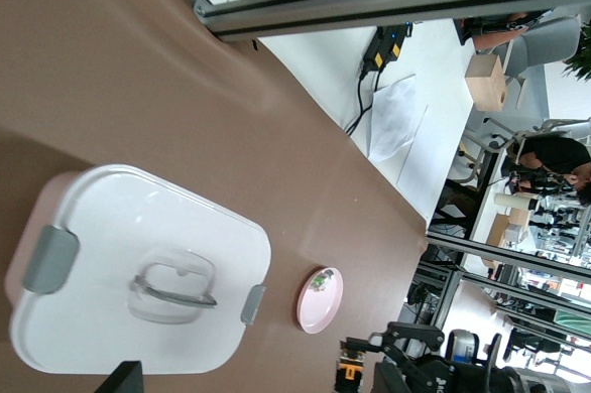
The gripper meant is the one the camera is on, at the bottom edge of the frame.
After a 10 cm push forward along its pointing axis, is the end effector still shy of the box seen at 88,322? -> yes
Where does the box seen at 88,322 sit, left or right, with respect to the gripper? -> left
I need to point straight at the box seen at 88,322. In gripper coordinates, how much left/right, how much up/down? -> 19.9 cm to the left, then 5.4 cm down
